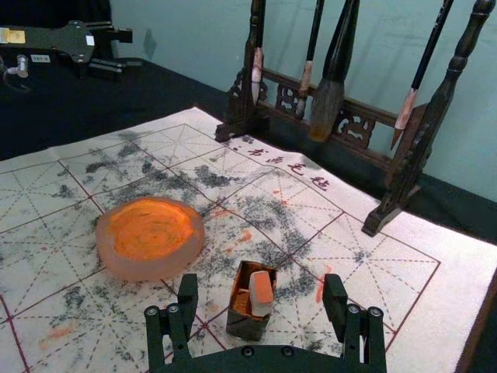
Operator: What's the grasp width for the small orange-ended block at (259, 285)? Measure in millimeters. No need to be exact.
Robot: 12 mm
